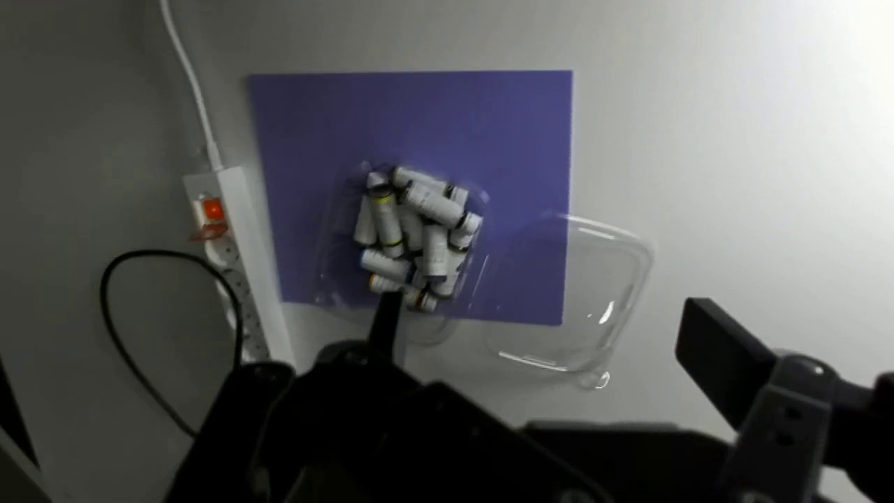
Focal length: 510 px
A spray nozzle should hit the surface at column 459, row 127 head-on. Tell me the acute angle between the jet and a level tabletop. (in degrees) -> 88
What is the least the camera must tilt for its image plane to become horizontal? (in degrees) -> 24
